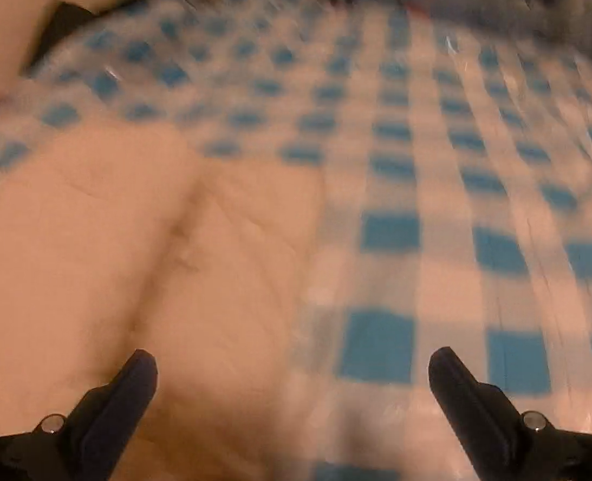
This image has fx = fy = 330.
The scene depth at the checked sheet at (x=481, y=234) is 29 cm.
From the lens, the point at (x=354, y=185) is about 34 cm away.
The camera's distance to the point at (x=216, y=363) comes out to 16 cm.
